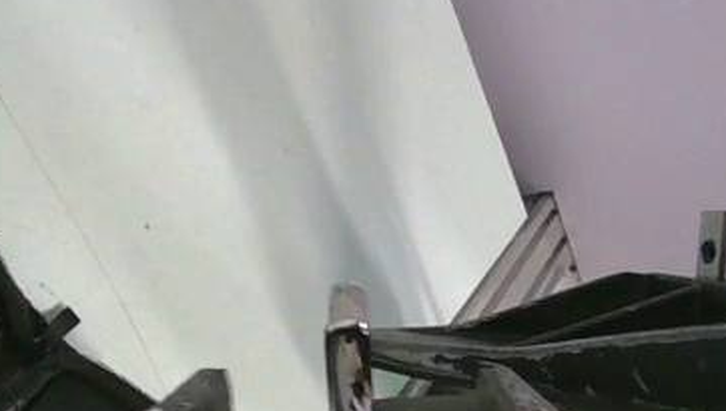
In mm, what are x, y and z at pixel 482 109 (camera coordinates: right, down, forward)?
(99, -79, 726)

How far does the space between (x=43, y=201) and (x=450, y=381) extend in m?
0.242

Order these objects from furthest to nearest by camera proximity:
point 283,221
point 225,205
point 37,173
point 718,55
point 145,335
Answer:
point 718,55 → point 283,221 → point 225,205 → point 145,335 → point 37,173

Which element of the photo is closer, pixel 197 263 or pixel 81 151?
pixel 81 151

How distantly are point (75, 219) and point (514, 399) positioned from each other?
0.290 m

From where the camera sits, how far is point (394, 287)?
564mm

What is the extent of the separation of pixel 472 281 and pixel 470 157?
0.103 meters

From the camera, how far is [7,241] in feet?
1.114

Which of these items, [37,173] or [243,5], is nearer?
[37,173]

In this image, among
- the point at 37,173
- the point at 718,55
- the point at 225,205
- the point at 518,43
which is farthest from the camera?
the point at 518,43

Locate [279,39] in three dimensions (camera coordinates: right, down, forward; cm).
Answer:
(-4.9, -9.6, 51.3)

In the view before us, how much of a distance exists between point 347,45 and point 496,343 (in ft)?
1.330

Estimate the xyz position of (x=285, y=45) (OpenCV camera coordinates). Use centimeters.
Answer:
(-4.6, -9.3, 51.7)

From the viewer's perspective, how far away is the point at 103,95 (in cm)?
39.6

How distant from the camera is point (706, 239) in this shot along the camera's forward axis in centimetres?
20.6

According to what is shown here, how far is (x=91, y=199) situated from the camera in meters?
0.378

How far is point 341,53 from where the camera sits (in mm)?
564

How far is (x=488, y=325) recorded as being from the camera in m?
0.203

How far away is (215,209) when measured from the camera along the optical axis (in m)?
0.441

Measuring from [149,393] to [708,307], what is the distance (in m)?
0.272

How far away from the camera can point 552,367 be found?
0.163 metres

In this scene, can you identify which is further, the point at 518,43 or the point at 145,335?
the point at 518,43

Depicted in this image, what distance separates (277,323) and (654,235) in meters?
0.444
